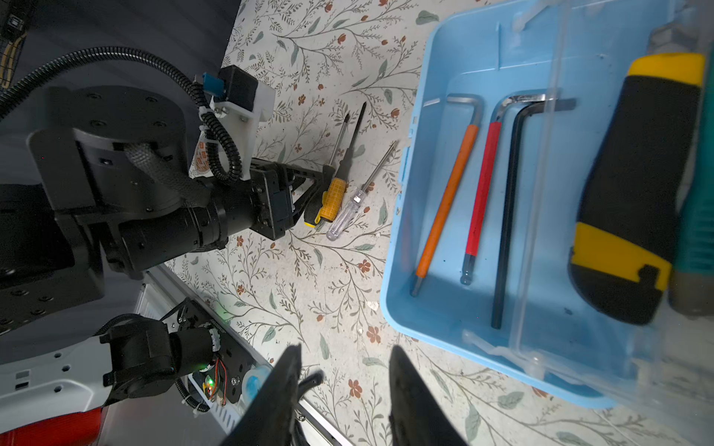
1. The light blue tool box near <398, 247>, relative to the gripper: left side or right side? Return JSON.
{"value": "right"}
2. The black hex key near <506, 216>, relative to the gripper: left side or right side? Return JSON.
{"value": "right"}
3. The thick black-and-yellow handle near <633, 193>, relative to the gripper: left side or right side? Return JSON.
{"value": "right"}
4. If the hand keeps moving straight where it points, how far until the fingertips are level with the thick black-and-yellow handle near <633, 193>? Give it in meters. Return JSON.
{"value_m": 0.063}
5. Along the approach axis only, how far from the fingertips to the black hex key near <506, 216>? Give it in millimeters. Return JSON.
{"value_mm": 148}
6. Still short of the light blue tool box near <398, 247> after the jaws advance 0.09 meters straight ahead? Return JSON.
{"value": true}
